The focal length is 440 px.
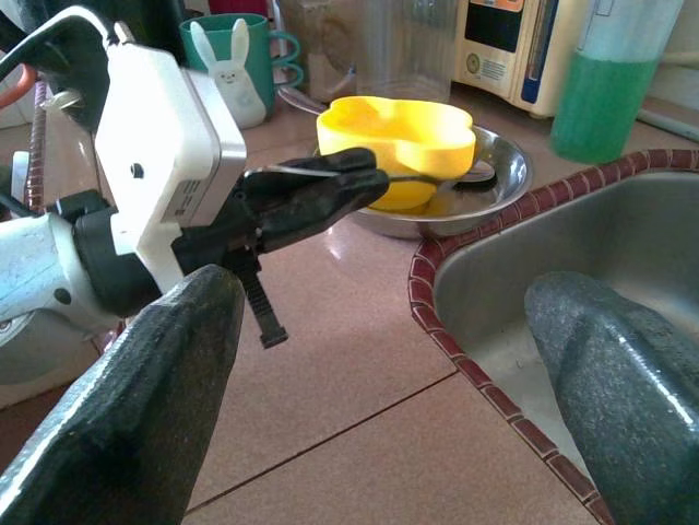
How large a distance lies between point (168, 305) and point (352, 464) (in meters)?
0.14

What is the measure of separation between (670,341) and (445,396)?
0.15m

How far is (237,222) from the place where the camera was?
0.585ft

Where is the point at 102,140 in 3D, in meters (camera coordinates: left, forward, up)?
(0.088, 0.155, 0.041)

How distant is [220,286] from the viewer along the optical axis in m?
0.09

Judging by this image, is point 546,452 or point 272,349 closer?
point 546,452

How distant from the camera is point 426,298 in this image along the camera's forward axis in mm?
262

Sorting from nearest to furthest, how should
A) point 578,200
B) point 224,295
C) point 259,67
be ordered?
point 224,295
point 578,200
point 259,67

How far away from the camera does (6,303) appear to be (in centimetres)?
15.8

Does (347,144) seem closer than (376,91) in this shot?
Yes

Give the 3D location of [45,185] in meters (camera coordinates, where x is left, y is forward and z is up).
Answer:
(0.263, 0.378, 0.062)

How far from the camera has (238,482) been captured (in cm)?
17.9

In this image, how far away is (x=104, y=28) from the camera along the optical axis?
0.474ft

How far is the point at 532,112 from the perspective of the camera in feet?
1.33

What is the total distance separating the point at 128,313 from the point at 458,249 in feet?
0.70

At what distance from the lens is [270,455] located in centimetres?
18.7

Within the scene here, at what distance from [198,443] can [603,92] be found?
380mm
